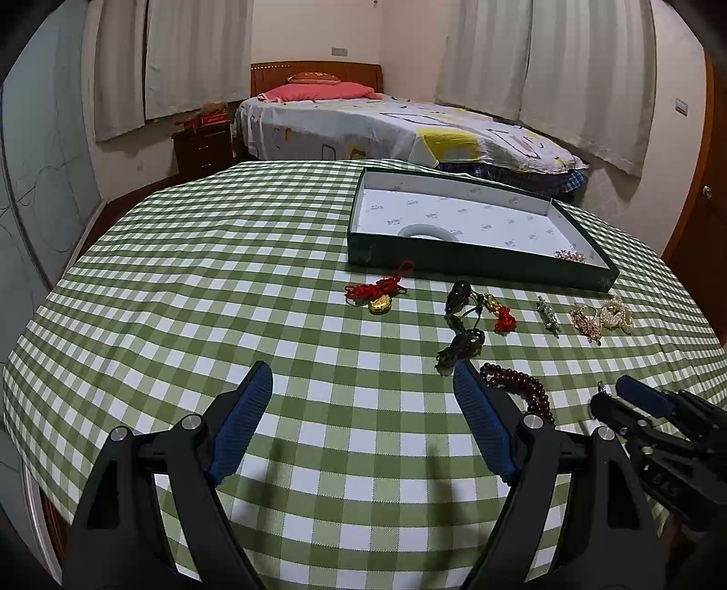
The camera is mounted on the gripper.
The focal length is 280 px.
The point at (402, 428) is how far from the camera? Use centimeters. Approx. 15 cm
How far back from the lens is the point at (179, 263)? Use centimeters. Approx. 26 cm
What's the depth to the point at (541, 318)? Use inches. Approx. 9 in
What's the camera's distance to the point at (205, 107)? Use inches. Approx. 60 in
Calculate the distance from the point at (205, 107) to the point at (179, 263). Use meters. Approx. 2.11 m
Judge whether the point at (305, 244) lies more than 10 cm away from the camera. Yes
